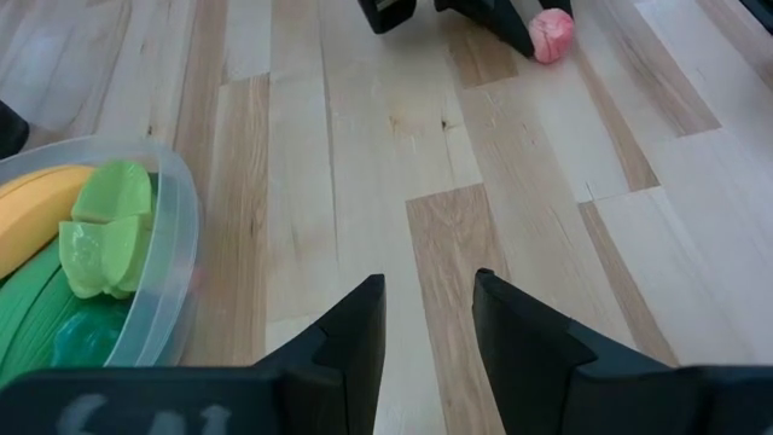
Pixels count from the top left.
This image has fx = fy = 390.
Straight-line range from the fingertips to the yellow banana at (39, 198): 216 millimetres.
